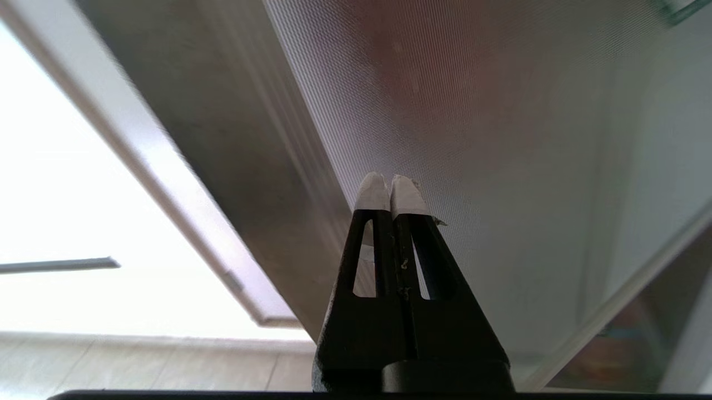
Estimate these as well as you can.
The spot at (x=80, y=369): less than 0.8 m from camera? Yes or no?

No.

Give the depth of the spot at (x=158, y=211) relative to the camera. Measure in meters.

1.07

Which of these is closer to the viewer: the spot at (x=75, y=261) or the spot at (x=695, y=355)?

spot at (x=695, y=355)

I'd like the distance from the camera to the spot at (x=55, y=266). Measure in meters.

1.53

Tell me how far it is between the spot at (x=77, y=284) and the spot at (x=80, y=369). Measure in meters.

0.56

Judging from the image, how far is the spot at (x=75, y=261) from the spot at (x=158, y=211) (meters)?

0.78

